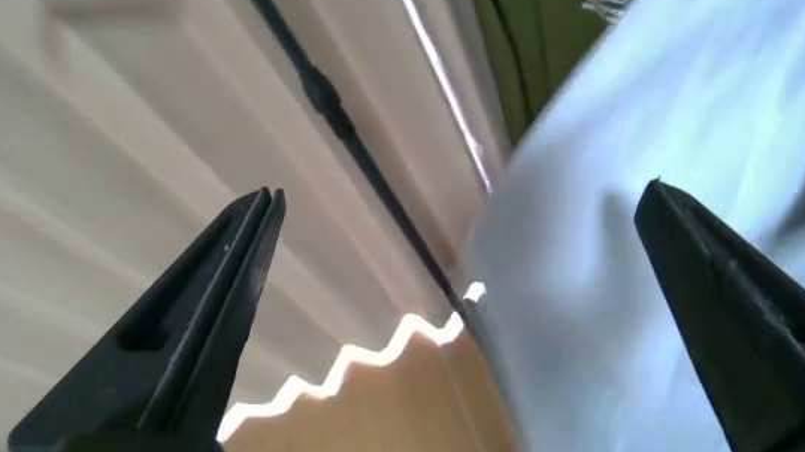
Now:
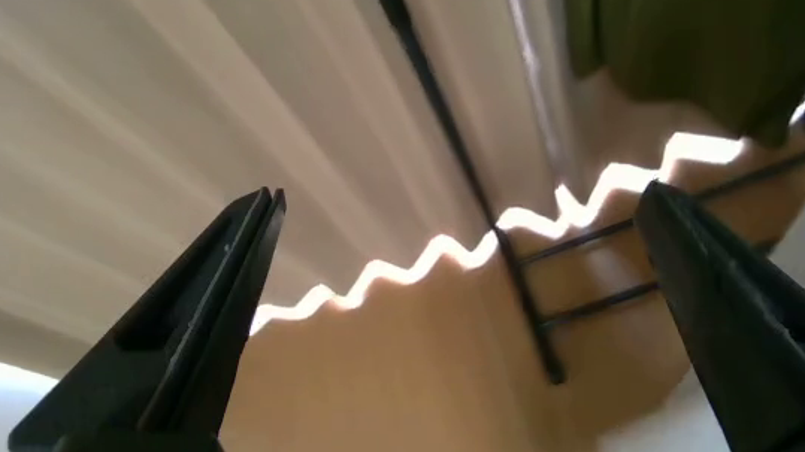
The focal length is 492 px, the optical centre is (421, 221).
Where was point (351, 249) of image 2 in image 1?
[324, 336]
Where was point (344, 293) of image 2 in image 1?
[319, 382]
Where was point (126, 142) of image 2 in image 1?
[94, 256]
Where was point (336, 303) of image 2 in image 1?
[312, 394]
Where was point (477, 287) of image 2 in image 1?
[449, 362]
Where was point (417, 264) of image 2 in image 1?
[390, 345]
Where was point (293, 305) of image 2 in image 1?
[269, 400]
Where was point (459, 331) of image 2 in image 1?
[436, 410]
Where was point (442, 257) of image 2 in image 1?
[414, 335]
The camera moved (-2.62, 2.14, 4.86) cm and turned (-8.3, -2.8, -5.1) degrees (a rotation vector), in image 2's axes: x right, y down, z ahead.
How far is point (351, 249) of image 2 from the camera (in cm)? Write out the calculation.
Match in image 1: (324, 336)
Lens distortion: small
With the camera's turn undone = (324, 336) rotated by (8.3, 2.8, 5.1) degrees = (344, 255)
Shift in x = 344 - 351 = -7 px, too small to triangulate
Estimated depth: about 119.3 cm
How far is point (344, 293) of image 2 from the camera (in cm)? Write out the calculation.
Match in image 1: (319, 382)
Lens distortion: small
With the camera's turn undone = (319, 382) rotated by (8.3, 2.8, 5.1) degrees = (337, 297)
Shift in x = 337 - 344 = -7 px, too small to triangulate
Estimated depth: about 131.3 cm
